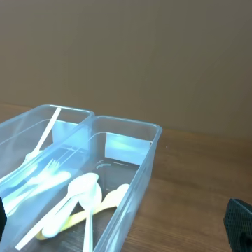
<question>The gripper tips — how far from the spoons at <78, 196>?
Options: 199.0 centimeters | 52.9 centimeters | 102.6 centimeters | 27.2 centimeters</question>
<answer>27.2 centimeters</answer>
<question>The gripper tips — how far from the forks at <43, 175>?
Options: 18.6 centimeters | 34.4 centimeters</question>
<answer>34.4 centimeters</answer>
